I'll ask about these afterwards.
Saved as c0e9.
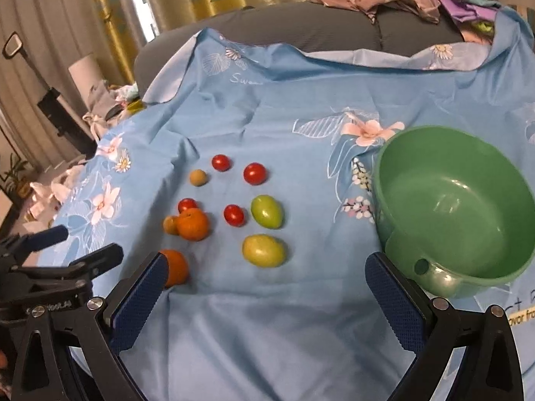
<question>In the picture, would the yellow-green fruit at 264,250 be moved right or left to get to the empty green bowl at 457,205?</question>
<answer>right</answer>
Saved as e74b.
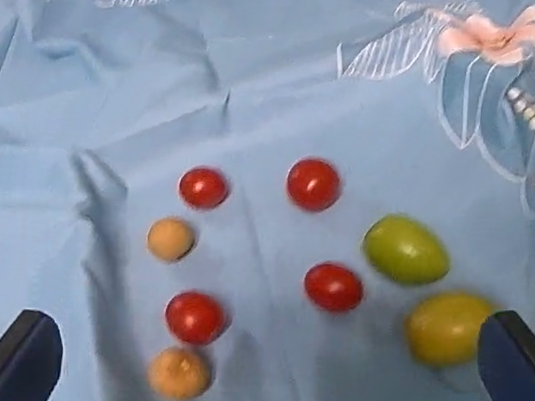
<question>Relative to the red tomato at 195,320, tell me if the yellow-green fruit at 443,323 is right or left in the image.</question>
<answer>right</answer>
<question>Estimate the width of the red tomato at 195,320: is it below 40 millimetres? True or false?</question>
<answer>true</answer>
